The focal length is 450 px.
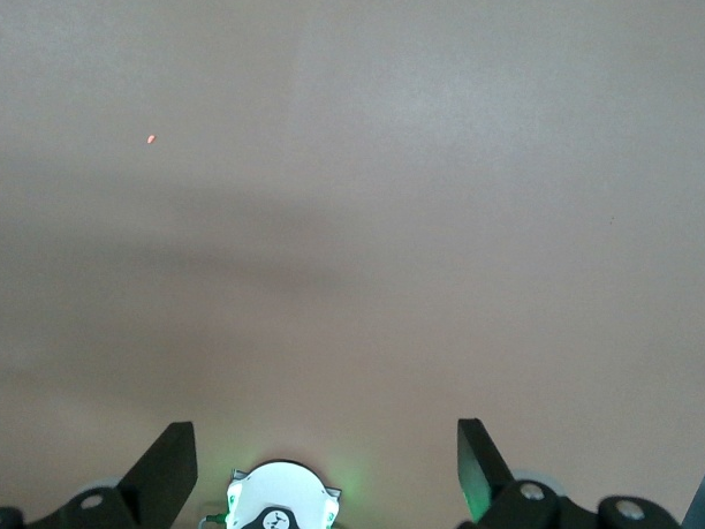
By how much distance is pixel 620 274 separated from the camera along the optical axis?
0.652 metres

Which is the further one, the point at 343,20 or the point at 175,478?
the point at 343,20

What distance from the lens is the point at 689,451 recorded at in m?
0.725

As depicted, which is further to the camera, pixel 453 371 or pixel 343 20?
pixel 453 371

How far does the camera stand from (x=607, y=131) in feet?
1.973

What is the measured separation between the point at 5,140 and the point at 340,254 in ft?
1.649

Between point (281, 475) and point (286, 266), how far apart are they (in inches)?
13.46

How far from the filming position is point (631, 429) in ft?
2.359

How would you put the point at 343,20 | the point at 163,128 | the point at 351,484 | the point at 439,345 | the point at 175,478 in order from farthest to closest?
the point at 351,484
the point at 439,345
the point at 163,128
the point at 343,20
the point at 175,478

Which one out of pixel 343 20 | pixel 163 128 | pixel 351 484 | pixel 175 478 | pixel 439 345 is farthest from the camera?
pixel 351 484

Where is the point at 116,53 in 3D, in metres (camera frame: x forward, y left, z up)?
(0.596, 0.317, 0.284)

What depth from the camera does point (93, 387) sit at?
73.3 cm

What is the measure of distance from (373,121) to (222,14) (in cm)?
24.0

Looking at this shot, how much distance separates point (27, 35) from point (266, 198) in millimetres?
379

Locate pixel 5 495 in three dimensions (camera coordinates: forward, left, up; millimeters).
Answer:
(796, 619, -411)

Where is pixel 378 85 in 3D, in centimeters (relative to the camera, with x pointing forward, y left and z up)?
(59.6, -3.5, 24.0)

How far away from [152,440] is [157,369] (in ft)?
0.452

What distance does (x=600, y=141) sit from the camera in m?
0.605

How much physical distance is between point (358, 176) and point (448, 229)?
0.493 ft

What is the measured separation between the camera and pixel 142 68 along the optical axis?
0.600 m

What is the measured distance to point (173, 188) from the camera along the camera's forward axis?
64.2 centimetres

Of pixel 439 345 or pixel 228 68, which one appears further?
pixel 439 345

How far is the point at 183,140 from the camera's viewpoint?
0.623m
